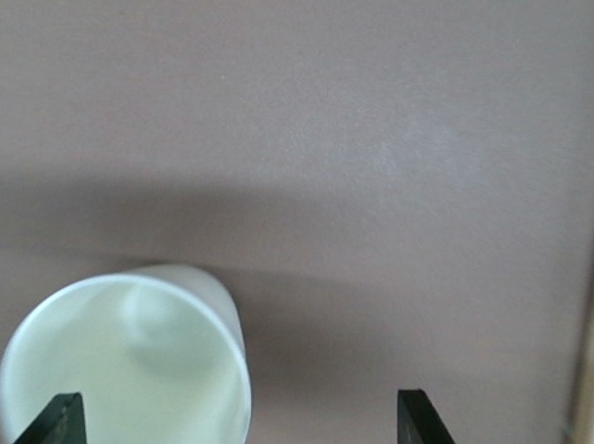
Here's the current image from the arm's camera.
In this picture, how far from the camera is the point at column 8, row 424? 16.5 centimetres
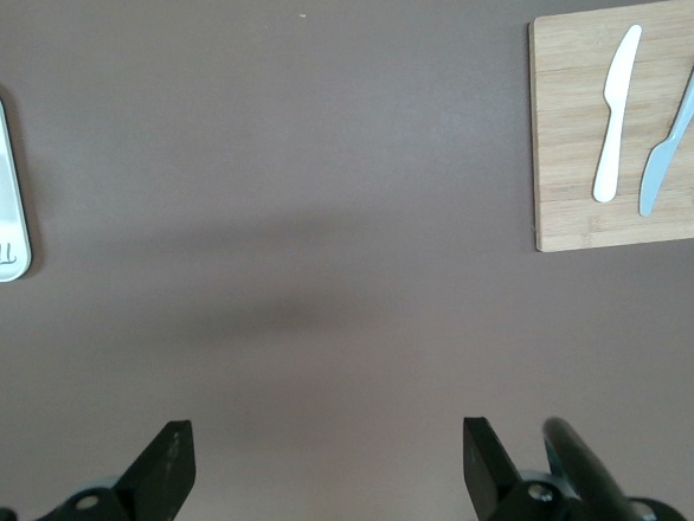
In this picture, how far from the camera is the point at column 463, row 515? 57.3 centimetres
